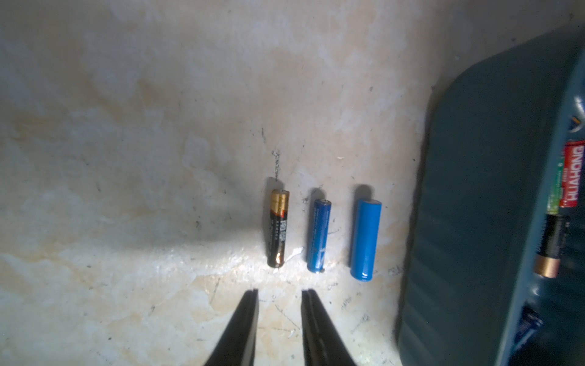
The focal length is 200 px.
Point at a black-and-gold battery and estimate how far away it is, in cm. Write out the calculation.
Pixel: (279, 199)
Endpoints: (274, 267), (280, 189)
Apparent span = sqrt((280 - 274)^2 + (267 - 189)^2) = 78 px
Physical span ≈ 4.3 cm
Distance = focal length * physical span / apparent span = 200 * 4.3 / 78 = 11.0 cm
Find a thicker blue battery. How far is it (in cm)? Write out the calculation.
Pixel: (368, 206)
Endpoints: (359, 280), (370, 200)
Apparent span = sqrt((370 - 359)^2 + (280 - 200)^2) = 81 px
Physical span ≈ 4.9 cm
Distance = focal length * physical span / apparent span = 200 * 4.9 / 81 = 12.1 cm
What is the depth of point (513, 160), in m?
0.083
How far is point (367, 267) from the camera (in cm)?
12.9
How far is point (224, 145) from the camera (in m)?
0.112
